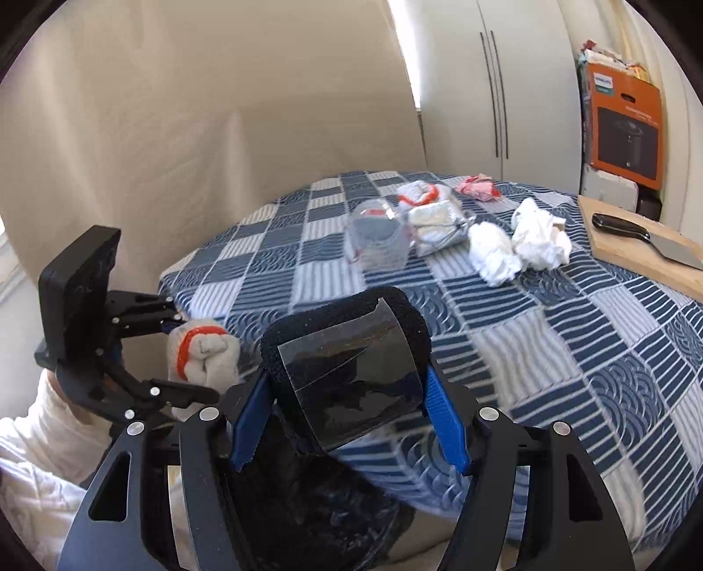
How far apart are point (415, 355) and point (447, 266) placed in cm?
19.3

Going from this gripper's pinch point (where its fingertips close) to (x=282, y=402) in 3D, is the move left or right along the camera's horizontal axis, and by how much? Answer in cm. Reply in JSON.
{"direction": "left", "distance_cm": 2.6}

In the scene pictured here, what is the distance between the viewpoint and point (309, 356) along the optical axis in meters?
0.099

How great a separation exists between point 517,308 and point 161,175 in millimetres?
613

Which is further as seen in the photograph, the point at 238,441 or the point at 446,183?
the point at 446,183

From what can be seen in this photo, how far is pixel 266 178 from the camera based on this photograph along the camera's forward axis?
1.858ft

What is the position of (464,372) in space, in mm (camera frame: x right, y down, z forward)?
(82, 54, 167)

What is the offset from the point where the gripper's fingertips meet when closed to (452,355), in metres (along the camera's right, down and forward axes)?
(0.076, 0.008, 0.052)

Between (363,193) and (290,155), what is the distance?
22.0 centimetres

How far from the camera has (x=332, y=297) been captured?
0.266 meters

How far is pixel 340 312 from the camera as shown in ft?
0.367

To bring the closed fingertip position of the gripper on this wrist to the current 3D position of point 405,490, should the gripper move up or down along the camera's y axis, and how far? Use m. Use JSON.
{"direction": "down", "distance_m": 0.090}

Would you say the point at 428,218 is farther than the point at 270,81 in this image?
No

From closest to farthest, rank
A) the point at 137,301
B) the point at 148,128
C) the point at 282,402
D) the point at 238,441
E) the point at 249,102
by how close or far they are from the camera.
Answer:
the point at 238,441 → the point at 282,402 → the point at 137,301 → the point at 148,128 → the point at 249,102

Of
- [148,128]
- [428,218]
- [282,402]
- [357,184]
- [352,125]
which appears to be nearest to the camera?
[282,402]

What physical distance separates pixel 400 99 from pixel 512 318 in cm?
108.2

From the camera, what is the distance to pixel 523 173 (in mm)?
1178

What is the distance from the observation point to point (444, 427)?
8.1cm

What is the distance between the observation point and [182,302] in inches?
13.12

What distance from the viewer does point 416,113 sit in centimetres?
100.4

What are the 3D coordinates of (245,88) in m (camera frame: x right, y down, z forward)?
(-0.219, -0.455, 0.443)

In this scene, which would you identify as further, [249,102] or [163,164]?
[249,102]

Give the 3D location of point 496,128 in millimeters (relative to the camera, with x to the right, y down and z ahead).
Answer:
(847, -919, 1126)

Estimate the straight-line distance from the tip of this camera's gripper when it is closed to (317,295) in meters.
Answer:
0.152

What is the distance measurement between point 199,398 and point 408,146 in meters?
1.140

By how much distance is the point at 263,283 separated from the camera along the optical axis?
0.313 metres

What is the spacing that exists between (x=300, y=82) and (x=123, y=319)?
673 mm
